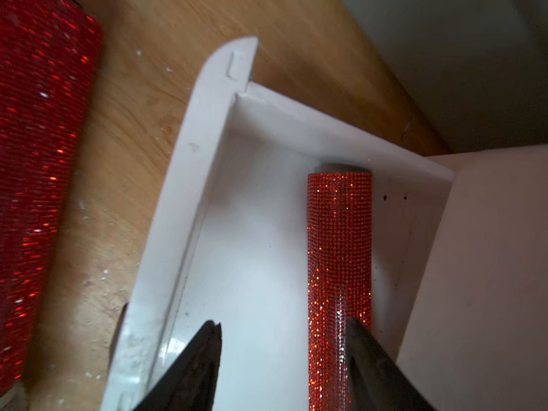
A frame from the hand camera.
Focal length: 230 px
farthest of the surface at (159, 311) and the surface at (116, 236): the surface at (116, 236)
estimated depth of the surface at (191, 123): 8.9 centimeters
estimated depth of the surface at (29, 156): 11.9 centimeters
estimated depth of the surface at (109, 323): 15.8 centimeters
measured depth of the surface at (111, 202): 15.1 centimeters
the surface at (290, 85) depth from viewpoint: 16.6 centimeters
